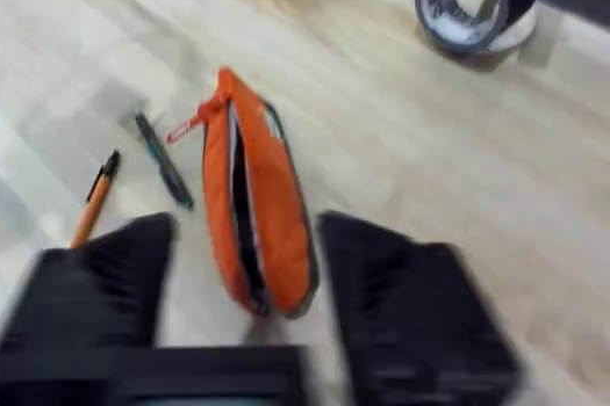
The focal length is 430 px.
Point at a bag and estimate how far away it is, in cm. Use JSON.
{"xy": [266, 220], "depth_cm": 33.2}
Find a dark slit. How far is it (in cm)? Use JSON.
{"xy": [241, 197], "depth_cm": 32.2}
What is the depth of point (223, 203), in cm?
32.8
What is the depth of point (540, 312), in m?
0.340
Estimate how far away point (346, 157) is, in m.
0.422
